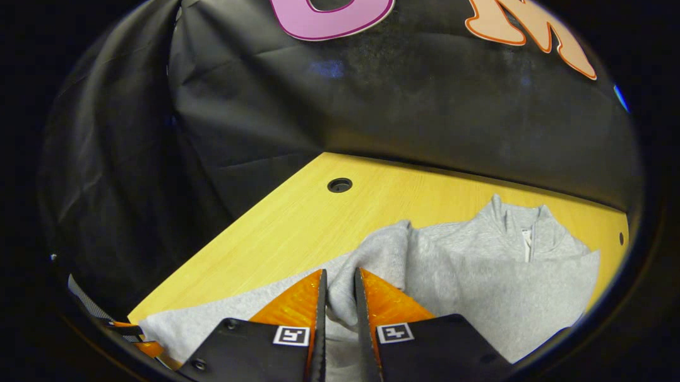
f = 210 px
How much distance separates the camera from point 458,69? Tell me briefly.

Point 458,69 is at a depth of 258mm.

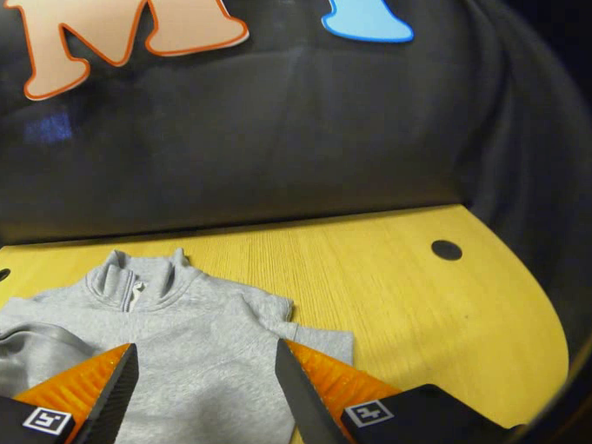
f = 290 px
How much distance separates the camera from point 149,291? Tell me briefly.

Point 149,291 is at a depth of 323mm.

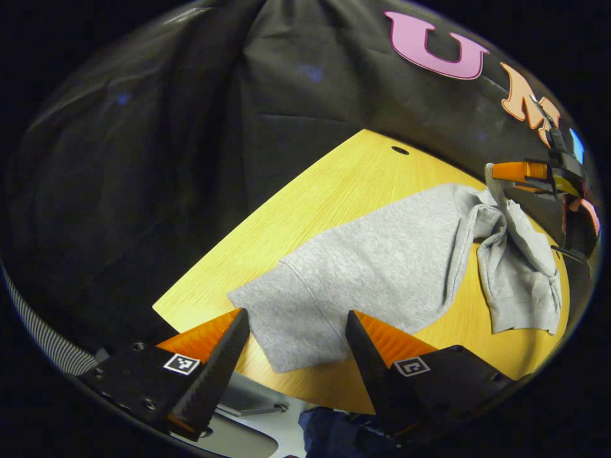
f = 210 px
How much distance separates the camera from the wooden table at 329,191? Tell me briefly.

The wooden table at 329,191 is at a depth of 290mm.

